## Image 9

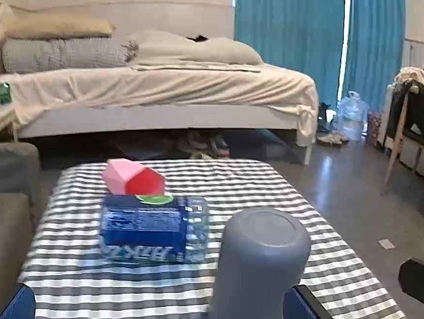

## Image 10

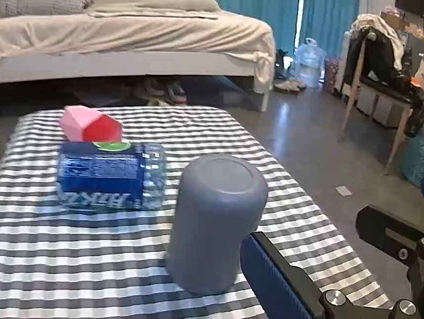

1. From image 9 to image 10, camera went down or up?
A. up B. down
B. down
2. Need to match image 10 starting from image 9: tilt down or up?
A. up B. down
B. down
